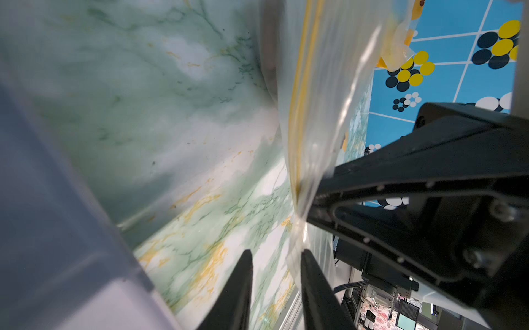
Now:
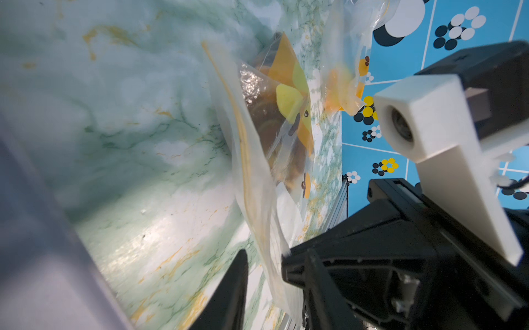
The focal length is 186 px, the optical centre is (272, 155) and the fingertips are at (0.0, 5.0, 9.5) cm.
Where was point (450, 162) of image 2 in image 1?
out of view
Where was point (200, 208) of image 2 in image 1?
[222, 144]
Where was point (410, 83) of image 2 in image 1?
out of view
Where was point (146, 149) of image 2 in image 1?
[154, 41]
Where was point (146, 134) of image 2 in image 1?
[153, 17]
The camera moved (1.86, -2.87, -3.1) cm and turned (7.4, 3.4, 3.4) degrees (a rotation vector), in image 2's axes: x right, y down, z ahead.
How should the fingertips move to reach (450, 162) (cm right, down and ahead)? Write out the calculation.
In image 1: out of view, so can't triangulate
Depth ≈ 8.8 cm
Right of the camera = (x - centre x) · depth / focal length = (450 - 272) · 8.8 / 186 = 8.4 cm
Down from the camera = (y - centre y) · depth / focal length = (162 - 155) · 8.8 / 186 = 0.3 cm
From the fingertips = (right, down, depth) - fingertips = (8.4, 0.3, 8.8) - (0.0, 5.0, 9.5) = (8.4, -4.7, -0.7) cm
Between the fingers? no
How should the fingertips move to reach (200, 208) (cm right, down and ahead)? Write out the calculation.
In image 1: (222, 144)
Lens distortion: small, but non-square pixels can throw off triangulation
Depth ≈ 14.7 cm
Right of the camera ≈ -5.8 cm
Down from the camera ≈ 3.9 cm
From the fingertips = (right, down, depth) - fingertips = (-5.8, 3.9, 14.7) - (0.0, 5.0, 9.5) = (-5.8, -1.1, 5.2) cm
Between the fingers? no
